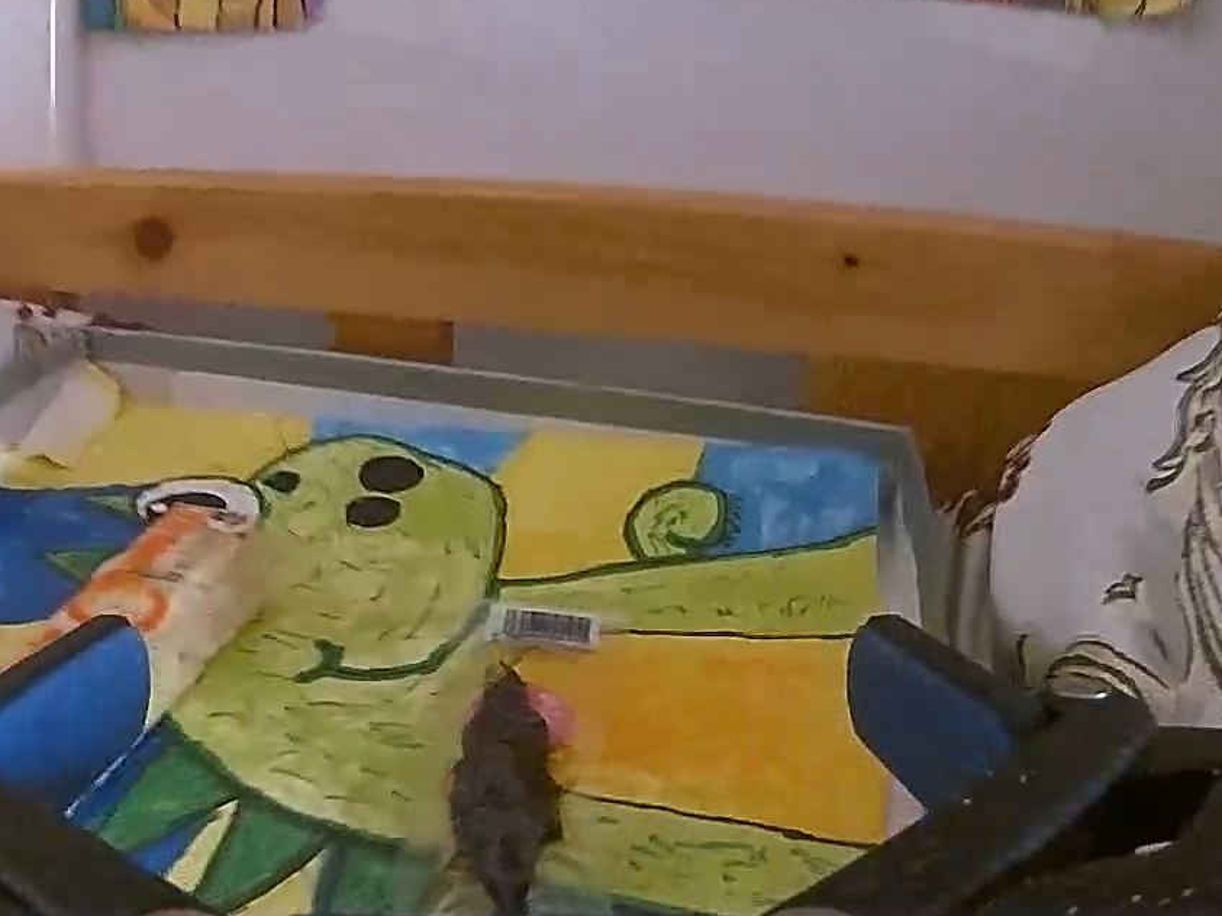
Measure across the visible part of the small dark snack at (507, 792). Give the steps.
Actual size ~ 2.7 cm
Opposite edges: (451, 797), (558, 789)
Apparent size = sqrt((558 - 451)**2 + (797 - 789)**2) = 107 px
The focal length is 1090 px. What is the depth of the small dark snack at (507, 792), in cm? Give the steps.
Depth = focal length * actual size / apparent size = 1090 * 2.7 / 107 = 27.5 cm
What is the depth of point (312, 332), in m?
0.443
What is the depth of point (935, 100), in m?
0.422
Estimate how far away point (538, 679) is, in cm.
30.5
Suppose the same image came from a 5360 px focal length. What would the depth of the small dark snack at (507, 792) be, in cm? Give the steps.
Depth = focal length * actual size / apparent size = 5360 * 2.7 / 107 = 135.3 cm
